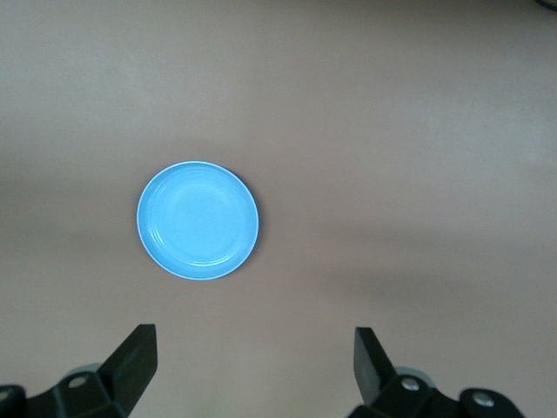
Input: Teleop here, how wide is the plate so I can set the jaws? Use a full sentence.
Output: The span of the plate from edge to edge is 198 millimetres.
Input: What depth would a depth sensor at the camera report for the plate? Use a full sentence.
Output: The plate is at a depth of 559 millimetres.
